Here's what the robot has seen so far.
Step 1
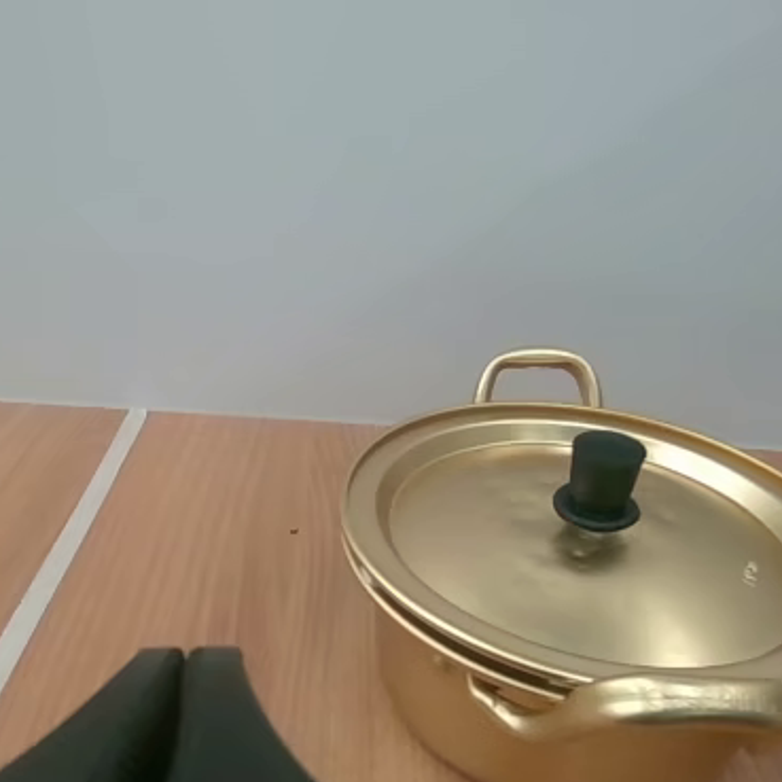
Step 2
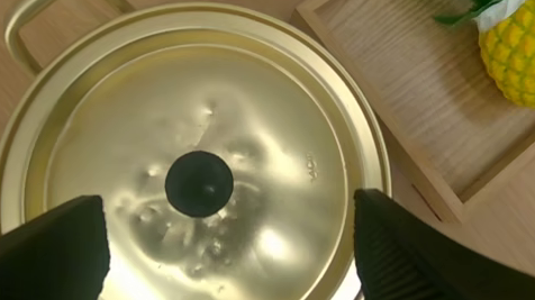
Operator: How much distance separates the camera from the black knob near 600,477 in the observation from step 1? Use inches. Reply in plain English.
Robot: I'd estimate 10.4 inches.
